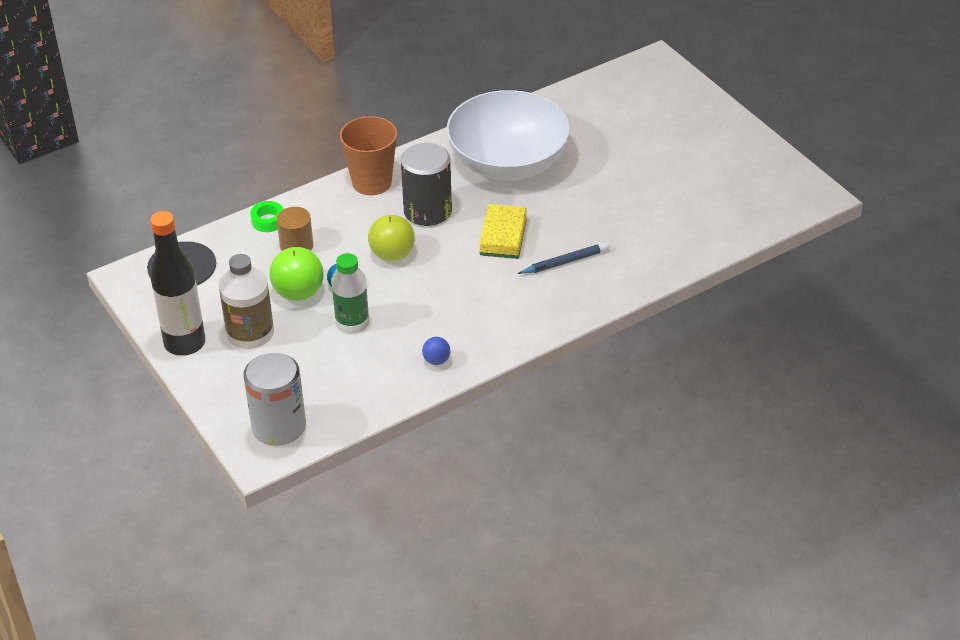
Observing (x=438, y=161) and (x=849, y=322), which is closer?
(x=438, y=161)

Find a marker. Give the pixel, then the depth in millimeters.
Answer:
[566, 258], 2606 millimeters

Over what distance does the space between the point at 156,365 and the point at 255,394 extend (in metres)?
0.243

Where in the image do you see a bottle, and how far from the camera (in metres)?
[246, 304], 2.437 metres

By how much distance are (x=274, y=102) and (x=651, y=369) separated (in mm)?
1179

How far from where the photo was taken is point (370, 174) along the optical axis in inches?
106.11

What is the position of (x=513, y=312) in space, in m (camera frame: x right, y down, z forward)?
(0.048, -0.011, 2.543)

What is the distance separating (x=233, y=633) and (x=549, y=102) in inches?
41.13

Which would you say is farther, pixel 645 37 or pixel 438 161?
pixel 645 37

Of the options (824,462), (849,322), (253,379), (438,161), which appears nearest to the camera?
(253,379)

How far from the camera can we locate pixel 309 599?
3043mm

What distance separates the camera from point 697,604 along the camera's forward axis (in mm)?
3024

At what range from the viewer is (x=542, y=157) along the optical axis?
2.782 meters

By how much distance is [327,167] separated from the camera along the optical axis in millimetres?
3877

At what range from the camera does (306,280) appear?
2.521 metres

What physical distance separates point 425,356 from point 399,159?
1.518 feet

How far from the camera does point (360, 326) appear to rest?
2.513 m

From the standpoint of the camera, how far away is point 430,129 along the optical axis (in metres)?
3.968

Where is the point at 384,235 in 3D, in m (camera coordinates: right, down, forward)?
(-0.140, -0.124, 2.580)
